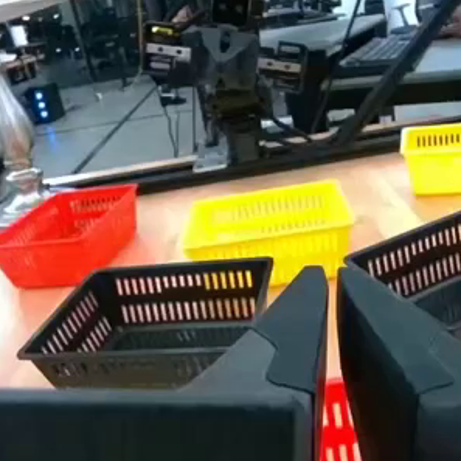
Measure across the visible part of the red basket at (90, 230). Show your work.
Physical size ≈ 16.0 cm
Edges: (9, 277), (135, 193)
Size in pixels = √((135 - 9)² + (277 - 193)²) = 151 px
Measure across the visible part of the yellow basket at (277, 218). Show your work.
Physical size ≈ 13.9 cm
Edges: (185, 250), (351, 225)
Size in pixels = √((351 - 185)² + (250 - 225)²) = 168 px
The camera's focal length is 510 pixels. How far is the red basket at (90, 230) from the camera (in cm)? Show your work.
Distance from the camera = focal length · physical size / size in pixels = 510 · 16.0 / 151 = 54.0 cm
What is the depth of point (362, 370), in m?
0.08
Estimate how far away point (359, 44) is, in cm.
125.5
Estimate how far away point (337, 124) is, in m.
1.05
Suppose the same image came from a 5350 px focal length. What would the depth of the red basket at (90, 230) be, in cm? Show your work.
Distance from the camera = focal length · physical size / size in pixels = 5350 · 16.0 / 151 = 566.9 cm
